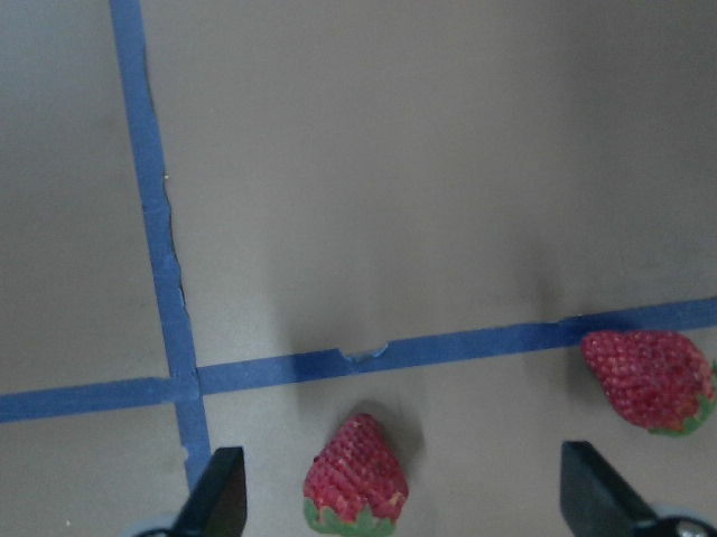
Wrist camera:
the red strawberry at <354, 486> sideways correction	Left by 1.4cm.
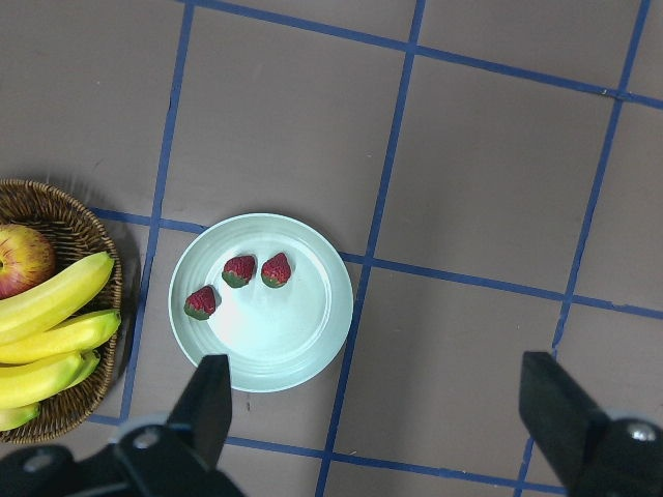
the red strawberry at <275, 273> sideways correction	Left by 8.8cm.
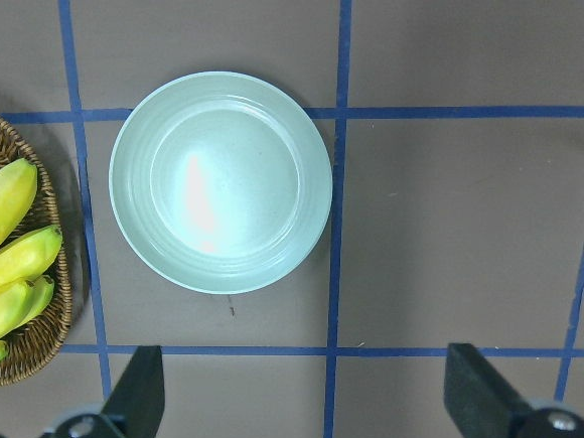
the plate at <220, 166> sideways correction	Left by 6.4cm.
